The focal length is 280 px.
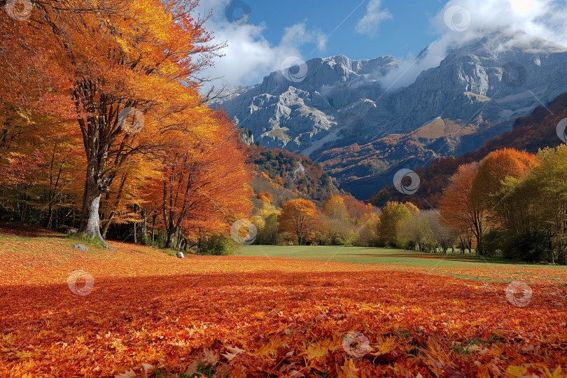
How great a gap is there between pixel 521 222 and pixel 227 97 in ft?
89.7

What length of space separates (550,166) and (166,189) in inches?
1193

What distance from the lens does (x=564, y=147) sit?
2242cm

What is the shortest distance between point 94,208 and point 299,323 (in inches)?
571

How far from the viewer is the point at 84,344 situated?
9.59 ft

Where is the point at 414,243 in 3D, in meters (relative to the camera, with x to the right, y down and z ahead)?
(21.75, 9.04, 46.78)

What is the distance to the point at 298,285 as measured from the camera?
6789 mm

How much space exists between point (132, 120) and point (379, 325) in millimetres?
15106

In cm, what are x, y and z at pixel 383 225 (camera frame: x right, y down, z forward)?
(1958, 703, 5472)

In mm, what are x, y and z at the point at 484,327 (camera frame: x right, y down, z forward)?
(2239, 1538, 3123)

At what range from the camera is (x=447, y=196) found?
36688 mm

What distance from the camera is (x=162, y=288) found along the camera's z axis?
6387mm

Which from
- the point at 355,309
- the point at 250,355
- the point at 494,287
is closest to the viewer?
the point at 250,355

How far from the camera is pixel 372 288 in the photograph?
6.23m

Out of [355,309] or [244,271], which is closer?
[355,309]

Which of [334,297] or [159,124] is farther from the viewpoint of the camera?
[159,124]

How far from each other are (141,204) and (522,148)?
265 feet

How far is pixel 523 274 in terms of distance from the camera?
10844mm

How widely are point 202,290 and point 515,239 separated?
26.7m

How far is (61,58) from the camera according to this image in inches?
438

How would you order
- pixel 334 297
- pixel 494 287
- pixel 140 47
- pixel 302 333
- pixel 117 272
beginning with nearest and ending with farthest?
pixel 302 333
pixel 334 297
pixel 494 287
pixel 117 272
pixel 140 47

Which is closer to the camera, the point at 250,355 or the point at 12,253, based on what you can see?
the point at 250,355

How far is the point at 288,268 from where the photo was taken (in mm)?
13094
